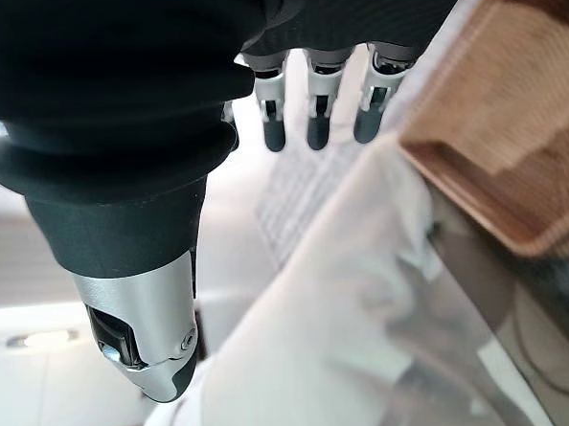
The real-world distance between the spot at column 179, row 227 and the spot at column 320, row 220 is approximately 45.3 centimetres.
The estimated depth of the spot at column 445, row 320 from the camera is 41.7 centimetres.
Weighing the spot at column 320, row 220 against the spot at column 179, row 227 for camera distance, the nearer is the spot at column 179, row 227.
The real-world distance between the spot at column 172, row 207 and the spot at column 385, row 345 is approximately 38.3 centimetres.
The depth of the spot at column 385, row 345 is 37.5 centimetres.
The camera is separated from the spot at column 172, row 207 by 6.4 centimetres.
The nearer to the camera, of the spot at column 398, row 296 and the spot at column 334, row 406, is the spot at column 334, row 406.
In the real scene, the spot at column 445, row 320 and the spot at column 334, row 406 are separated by 19.0 centimetres, point to point.
